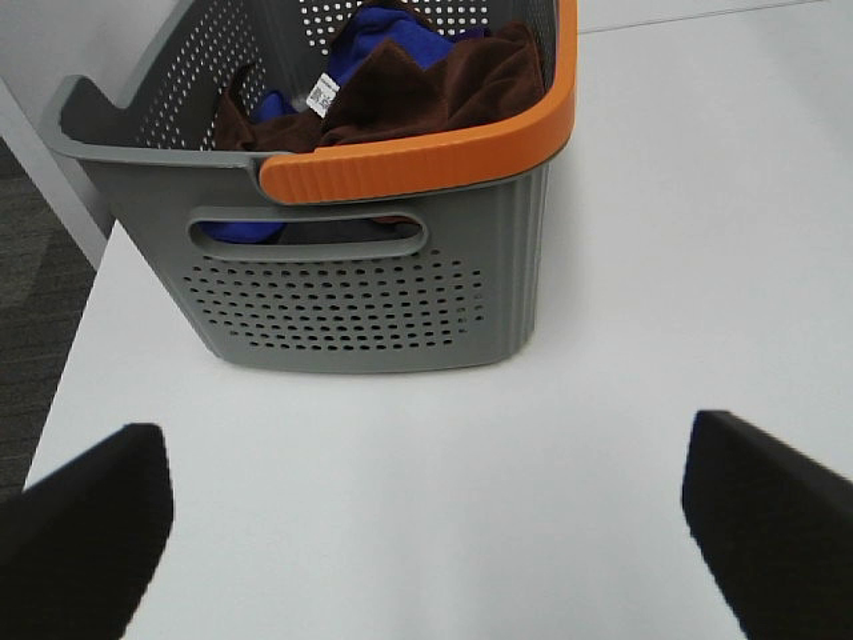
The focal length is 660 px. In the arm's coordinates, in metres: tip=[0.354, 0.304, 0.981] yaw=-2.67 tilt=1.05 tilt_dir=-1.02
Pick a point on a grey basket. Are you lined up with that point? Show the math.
Grey basket: at (361, 300)
Where the gripper would land, going straight down: below the image
Gap right in the image ≈ -0.053 m
Gap up in the image ≈ 0.175 m
Image right, in the arm's axes = (cos(yaw), sin(yaw)) = (cos(-2.67), sin(-2.67)) = (-0.891, -0.454)
Image up, in the arm's axes = (-sin(yaw), cos(yaw)) = (0.454, -0.891)
Move = gap right * image right + gap up * image up = -0.053 * (-0.891, -0.454) + 0.175 * (0.454, -0.891) = (0.127, -0.132) m
Target = tip + move = (0.354, 0.304) + (0.127, -0.132) = (0.481, 0.172) m
Length of the move = sqrt(0.127^2 + (-0.132)^2) = 0.183 m
Lined up (within 0.02 m)? 0.183 >= 0.02, so no
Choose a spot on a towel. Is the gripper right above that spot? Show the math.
Towel: at (453, 100)
Where the gripper would land, going straight down: below the image
Gap right in the image ≈ 0.003 m
Gap up in the image ≈ 0.364 m
Image right, in the arm's axes = (cos(yaw), sin(yaw)) = (cos(-2.67), sin(-2.67)) = (-0.891, -0.454)
Image up, in the arm's axes = (-sin(yaw), cos(yaw)) = (0.454, -0.891)
Move = gap right * image right + gap up * image up = 0.003 * (-0.891, -0.454) + 0.364 * (0.454, -0.891) = (0.163, -0.326) m
Target = tip + move = (0.354, 0.304) + (0.163, -0.326) = (0.517, -0.022) m
Length of the move = sqrt(0.163^2 + (-0.326)^2) = 0.364 m
Lined up (within 0.02 m)? 0.364 >= 0.02, so no
